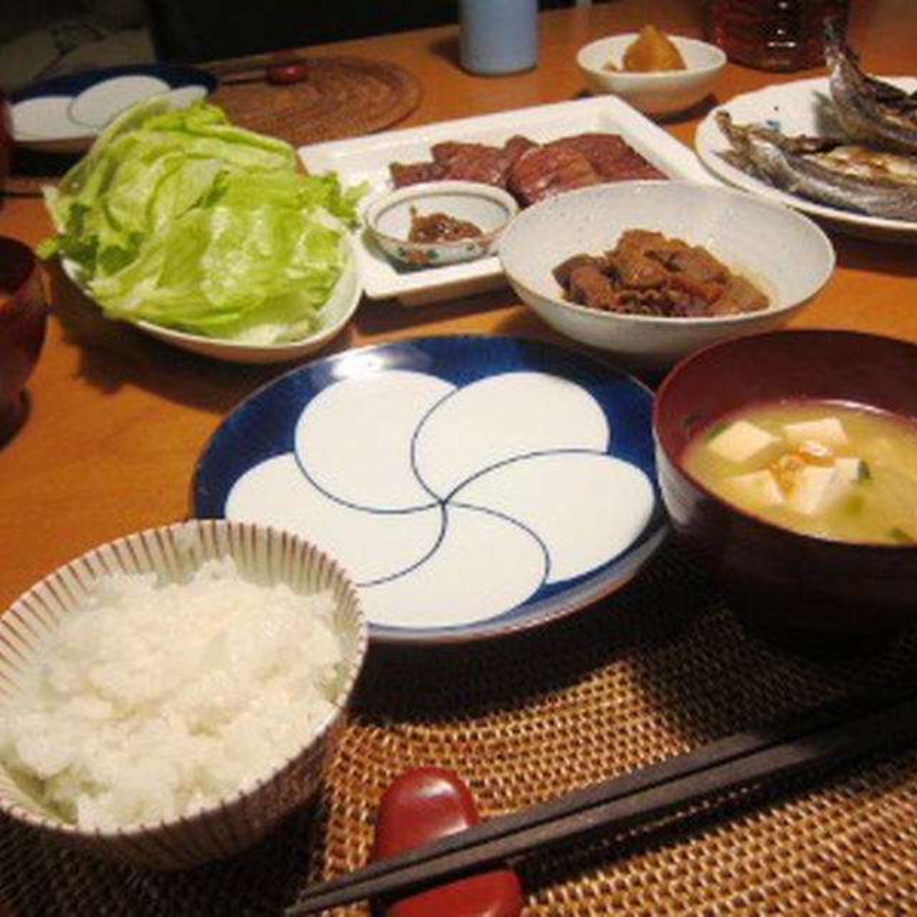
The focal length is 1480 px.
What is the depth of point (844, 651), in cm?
58.7
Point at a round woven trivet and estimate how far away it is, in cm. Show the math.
Position in the image: (324, 101)
Edges: (215, 103), (420, 90)
Apparent size = sqrt((420 - 215)^2 + (103 - 90)^2) = 205 px
True size: about 15.2 cm
Depth = focal length * true size / apparent size = 1480 * 15.2 / 205 = 109.7 cm
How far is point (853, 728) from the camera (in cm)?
55.8
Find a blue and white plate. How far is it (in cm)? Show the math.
Position in the image: (452, 477)
Edges: (202, 456), (658, 499)
Apparent size = sqrt((658 - 202)^2 + (499 - 456)^2) = 458 px
True size: about 20.9 cm
Depth = focal length * true size / apparent size = 1480 * 20.9 / 458 = 67.5 cm
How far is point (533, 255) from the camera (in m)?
0.773
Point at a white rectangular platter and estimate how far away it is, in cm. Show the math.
Position in the image: (479, 131)
Edges: (356, 231), (656, 125)
Apparent size = sqrt((656 - 356)^2 + (231 - 125)^2) = 318 px
True size: about 20.3 cm
Depth = focal length * true size / apparent size = 1480 * 20.3 / 318 = 94.5 cm
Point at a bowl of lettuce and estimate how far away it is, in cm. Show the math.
Position in the image: (208, 235)
Edges: (65, 175), (357, 298)
Apparent size = sqrt((357 - 65)^2 + (298 - 175)^2) = 317 px
True size: about 16.9 cm
Depth = focal length * true size / apparent size = 1480 * 16.9 / 317 = 78.9 cm
